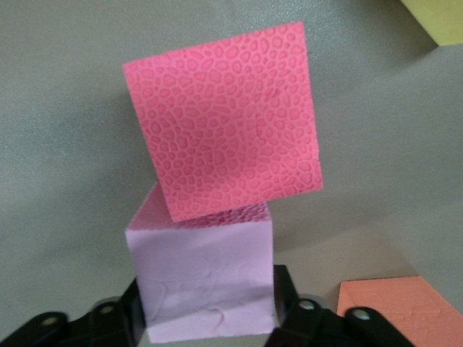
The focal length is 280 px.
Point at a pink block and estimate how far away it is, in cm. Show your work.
Pixel: (224, 108)
Edges: (146, 142), (312, 104)
Size in pixels = √((312 − 146)² + (142 − 104)²) = 170 px
True size ≈ 5.6 cm
Depth = focal length × true size ÷ size in pixels = 280 × 5.6 ÷ 170 = 9.2 cm
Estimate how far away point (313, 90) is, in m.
0.15
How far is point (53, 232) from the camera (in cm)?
17.6
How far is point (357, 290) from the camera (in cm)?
19.3
